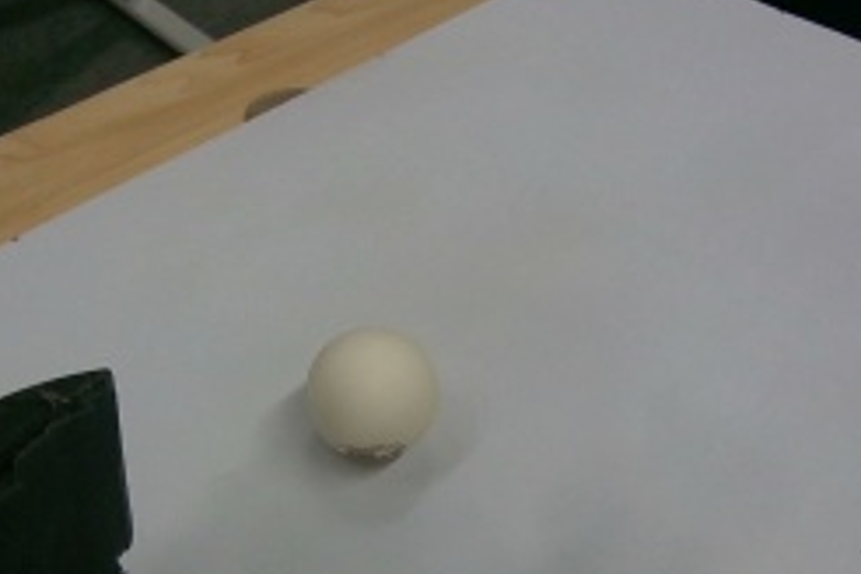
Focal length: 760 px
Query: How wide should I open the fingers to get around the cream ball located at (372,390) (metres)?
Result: Maybe 0.038 m.
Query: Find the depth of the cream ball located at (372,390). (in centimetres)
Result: That's 21.7 cm.
